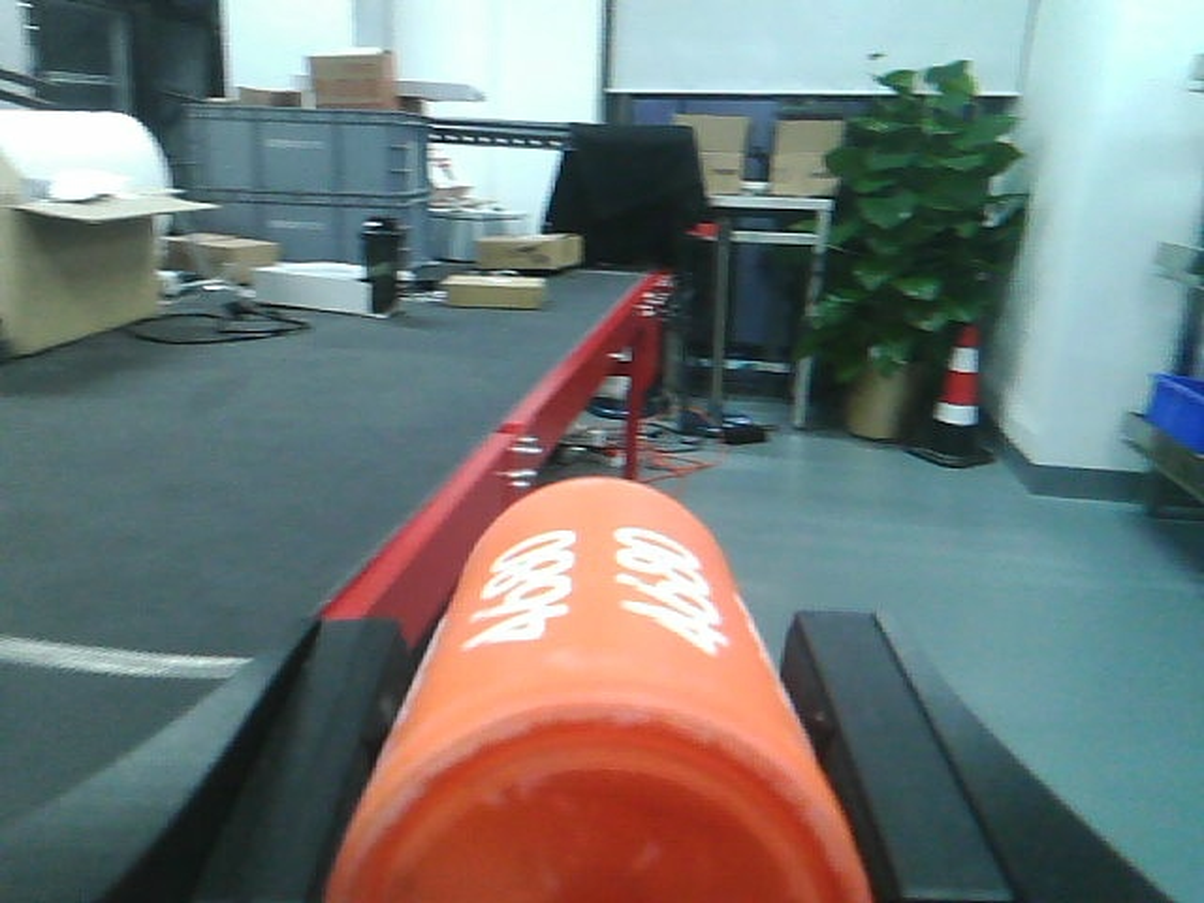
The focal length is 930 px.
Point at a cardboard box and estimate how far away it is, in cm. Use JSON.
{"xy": [499, 253], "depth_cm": 263.9}
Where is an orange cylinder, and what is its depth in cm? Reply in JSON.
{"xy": [599, 744], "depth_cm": 8.6}
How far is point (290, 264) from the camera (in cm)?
231.5
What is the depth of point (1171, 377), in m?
2.898
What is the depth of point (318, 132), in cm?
246.5
